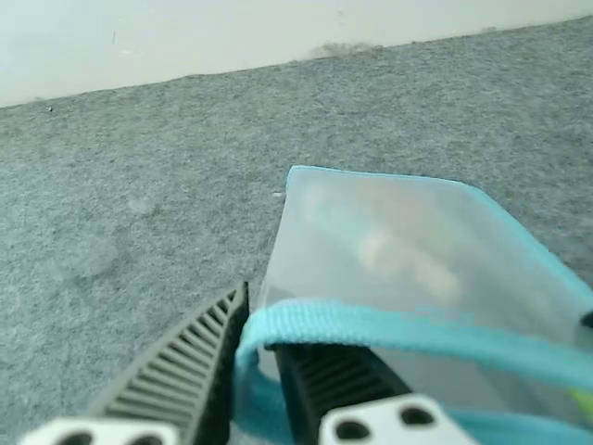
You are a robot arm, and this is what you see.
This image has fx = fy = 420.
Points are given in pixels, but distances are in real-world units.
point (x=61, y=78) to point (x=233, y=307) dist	360 millimetres
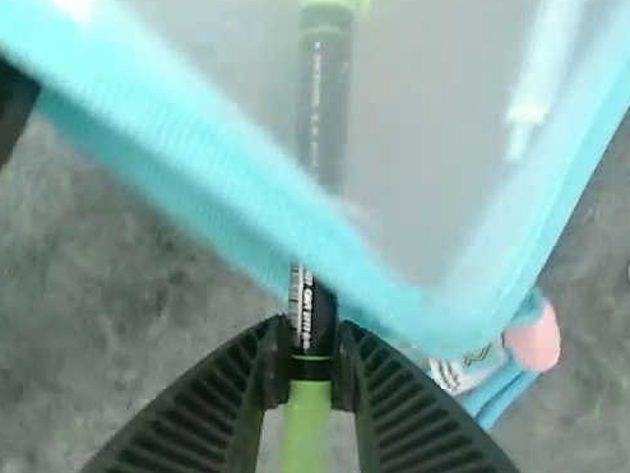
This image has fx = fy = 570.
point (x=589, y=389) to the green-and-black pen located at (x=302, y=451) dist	141 millimetres
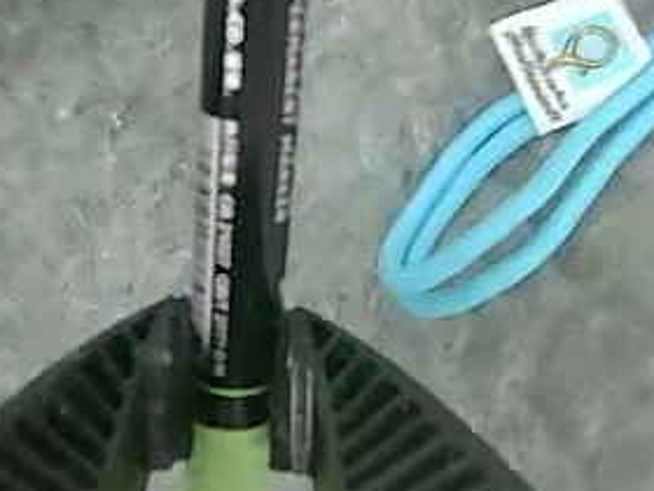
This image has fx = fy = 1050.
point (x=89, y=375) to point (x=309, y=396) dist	25 millimetres
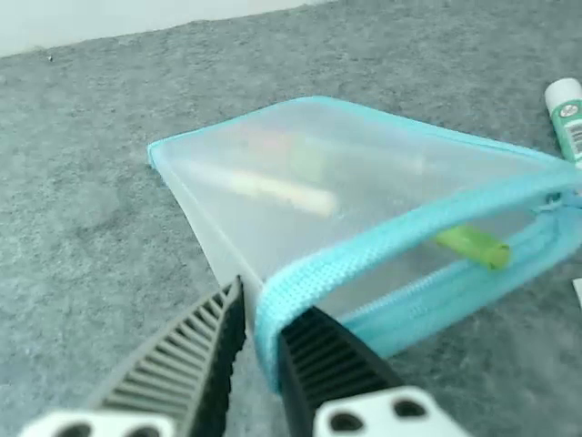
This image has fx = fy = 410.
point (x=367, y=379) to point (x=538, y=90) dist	240 millimetres
